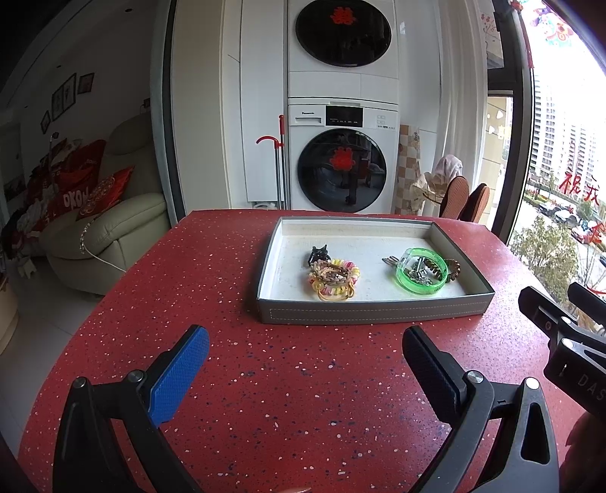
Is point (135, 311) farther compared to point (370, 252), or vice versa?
point (370, 252)

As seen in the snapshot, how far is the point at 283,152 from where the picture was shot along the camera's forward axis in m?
0.994

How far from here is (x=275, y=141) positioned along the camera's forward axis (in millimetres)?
955

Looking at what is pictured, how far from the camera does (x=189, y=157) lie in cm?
92.3

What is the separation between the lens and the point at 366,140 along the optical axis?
3.609 ft

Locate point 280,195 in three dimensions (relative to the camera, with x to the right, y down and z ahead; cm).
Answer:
(-12.6, -31.4, 111.2)

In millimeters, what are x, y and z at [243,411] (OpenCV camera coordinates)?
(-52, 126, 160)

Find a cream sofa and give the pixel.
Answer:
(102,235)

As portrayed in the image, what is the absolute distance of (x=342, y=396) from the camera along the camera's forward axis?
0.570ft

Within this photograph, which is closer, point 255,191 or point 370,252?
point 370,252

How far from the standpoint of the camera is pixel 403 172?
1.236 m

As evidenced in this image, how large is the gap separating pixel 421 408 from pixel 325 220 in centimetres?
32.2

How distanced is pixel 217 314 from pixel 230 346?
0.051m

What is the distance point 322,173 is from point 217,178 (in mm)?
559

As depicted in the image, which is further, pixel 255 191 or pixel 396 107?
pixel 255 191

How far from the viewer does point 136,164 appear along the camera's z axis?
110.4cm

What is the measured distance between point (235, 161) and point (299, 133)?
363mm

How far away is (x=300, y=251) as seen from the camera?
0.368 metres
